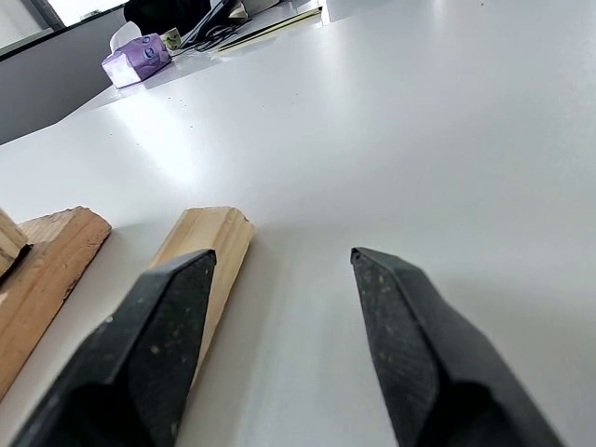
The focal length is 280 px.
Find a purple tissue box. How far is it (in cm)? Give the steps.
Pixel: (135, 60)
Endpoints: (110, 77), (163, 43)
Apparent span = √((163 - 110)² + (77 - 43)²) = 63 px
Real span ≈ 14.5 cm
Distance = focal length × real span / apparent span = 280 × 14.5 / 63 = 64.4 cm
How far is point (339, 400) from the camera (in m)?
0.077
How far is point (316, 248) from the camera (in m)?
0.119
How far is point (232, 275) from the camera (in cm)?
11.8
